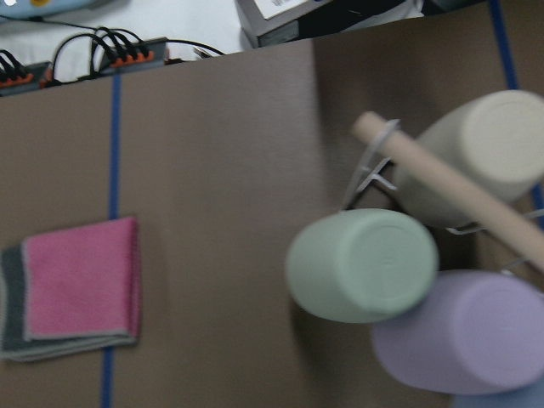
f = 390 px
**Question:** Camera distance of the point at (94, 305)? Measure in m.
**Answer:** The point at (94, 305) sits about 0.358 metres away.

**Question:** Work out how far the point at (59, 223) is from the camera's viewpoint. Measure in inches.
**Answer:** Depth: 15.2 inches.

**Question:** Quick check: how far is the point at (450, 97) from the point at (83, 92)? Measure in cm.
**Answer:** Somewhere around 37.3 centimetres.

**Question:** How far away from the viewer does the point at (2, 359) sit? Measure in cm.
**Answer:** I'd estimate 36.4 centimetres.

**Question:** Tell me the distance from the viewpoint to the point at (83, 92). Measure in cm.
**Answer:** That's 42.0 centimetres.

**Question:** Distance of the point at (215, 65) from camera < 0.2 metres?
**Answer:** No

